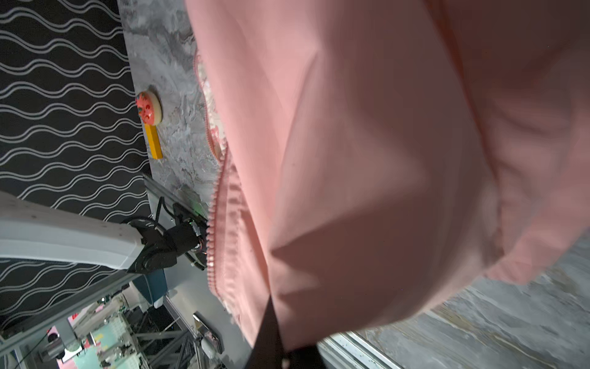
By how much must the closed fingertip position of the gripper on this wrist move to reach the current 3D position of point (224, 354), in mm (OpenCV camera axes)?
(-183, 452, 540)

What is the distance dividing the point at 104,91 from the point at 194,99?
34.5 centimetres

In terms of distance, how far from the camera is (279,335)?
0.06m

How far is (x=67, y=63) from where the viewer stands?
464mm

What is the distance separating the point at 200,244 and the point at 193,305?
1.154 feet

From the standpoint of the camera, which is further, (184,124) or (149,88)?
(149,88)

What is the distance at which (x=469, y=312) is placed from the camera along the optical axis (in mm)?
190

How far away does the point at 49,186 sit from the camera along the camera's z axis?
498mm

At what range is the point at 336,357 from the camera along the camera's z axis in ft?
1.04

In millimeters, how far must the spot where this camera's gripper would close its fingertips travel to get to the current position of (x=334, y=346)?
299

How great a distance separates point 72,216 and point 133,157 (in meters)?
0.37

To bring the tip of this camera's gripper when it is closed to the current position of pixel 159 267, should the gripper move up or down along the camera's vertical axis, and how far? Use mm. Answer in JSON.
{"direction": "down", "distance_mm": 115}

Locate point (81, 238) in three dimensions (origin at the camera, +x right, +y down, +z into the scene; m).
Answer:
(-0.301, 0.082, 0.306)

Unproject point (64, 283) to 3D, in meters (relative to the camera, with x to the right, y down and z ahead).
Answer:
(-0.613, 0.273, 0.574)

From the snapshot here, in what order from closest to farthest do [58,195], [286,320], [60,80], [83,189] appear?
[286,320] < [60,80] < [58,195] < [83,189]

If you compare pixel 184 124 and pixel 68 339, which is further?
pixel 68 339

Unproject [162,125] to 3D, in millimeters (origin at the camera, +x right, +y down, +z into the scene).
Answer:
(-285, -119, 480)

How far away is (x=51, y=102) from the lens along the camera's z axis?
463 millimetres

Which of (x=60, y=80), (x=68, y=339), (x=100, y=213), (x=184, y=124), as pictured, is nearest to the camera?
(x=184, y=124)

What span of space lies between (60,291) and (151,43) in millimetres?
671

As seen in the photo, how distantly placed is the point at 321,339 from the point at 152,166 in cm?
65.7

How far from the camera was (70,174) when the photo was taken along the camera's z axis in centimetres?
52.1

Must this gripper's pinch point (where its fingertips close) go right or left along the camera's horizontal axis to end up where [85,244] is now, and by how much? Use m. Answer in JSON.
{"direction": "left", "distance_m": 0.299}

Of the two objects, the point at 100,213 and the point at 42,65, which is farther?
the point at 100,213

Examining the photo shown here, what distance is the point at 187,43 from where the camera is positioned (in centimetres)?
33.9

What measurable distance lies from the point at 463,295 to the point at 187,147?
1.548 feet

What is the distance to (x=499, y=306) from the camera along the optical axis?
174 mm
